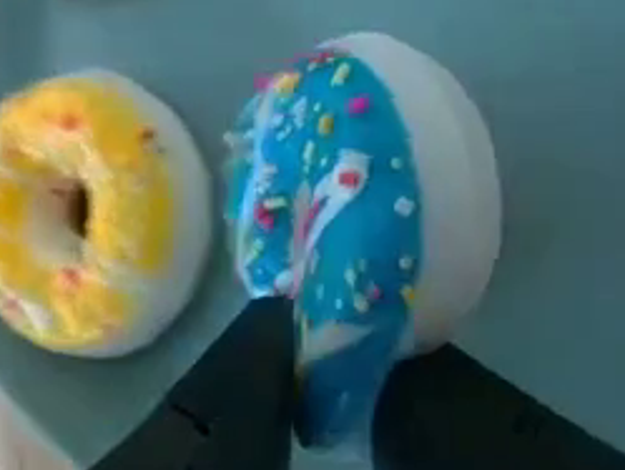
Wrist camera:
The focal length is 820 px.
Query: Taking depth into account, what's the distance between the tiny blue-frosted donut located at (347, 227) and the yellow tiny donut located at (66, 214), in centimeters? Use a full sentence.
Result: The tiny blue-frosted donut located at (347, 227) and the yellow tiny donut located at (66, 214) sit about 7 cm from each other.
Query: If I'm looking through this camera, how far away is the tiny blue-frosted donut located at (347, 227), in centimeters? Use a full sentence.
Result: The depth of the tiny blue-frosted donut located at (347, 227) is 9 cm.
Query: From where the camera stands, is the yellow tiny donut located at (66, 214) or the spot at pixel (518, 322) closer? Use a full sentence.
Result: Comparing the yellow tiny donut located at (66, 214) with the spot at pixel (518, 322), the nearer to the camera is the spot at pixel (518, 322).
